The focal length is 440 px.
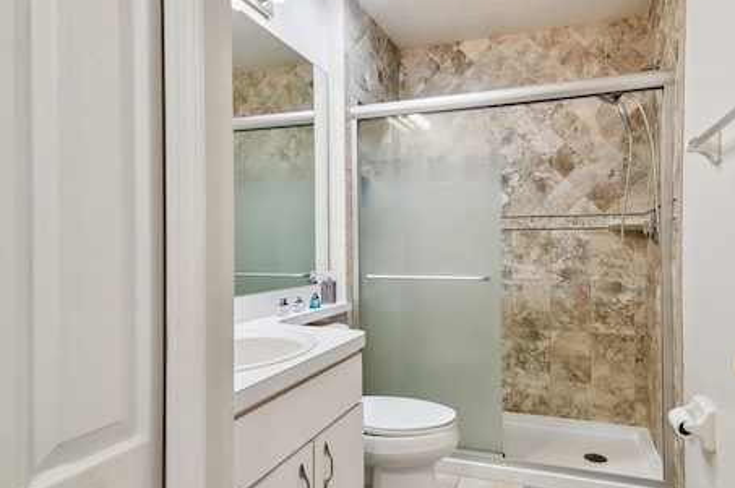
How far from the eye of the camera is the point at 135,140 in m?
0.67

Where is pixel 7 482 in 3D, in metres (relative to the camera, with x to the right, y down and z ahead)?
(-0.39, 0.26, 0.53)

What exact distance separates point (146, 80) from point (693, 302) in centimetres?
186

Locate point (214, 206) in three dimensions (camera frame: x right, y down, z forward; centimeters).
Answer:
(-24, -6, 75)

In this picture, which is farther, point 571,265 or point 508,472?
point 571,265

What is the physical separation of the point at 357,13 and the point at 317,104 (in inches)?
26.8

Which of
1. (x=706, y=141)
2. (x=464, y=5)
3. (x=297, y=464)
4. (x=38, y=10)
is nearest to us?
(x=38, y=10)

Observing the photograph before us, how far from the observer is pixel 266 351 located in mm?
1537

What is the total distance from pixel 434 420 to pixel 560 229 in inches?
63.3

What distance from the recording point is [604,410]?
2.64 metres

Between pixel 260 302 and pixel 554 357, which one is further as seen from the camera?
pixel 554 357

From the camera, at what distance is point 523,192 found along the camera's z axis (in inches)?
112

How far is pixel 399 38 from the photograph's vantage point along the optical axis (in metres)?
2.98

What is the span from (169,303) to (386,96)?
99.4 inches

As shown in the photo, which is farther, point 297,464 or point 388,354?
point 388,354

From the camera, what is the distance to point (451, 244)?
233 centimetres

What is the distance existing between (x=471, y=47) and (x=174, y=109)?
2.73 metres

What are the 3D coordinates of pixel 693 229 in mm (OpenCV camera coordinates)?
(1246, -56, 1560)

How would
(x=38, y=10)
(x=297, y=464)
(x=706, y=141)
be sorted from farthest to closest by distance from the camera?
(x=706, y=141)
(x=297, y=464)
(x=38, y=10)

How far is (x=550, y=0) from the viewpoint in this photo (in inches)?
95.2

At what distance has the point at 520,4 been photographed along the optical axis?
2.48m

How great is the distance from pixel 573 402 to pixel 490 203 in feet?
4.88

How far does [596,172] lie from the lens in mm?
2629
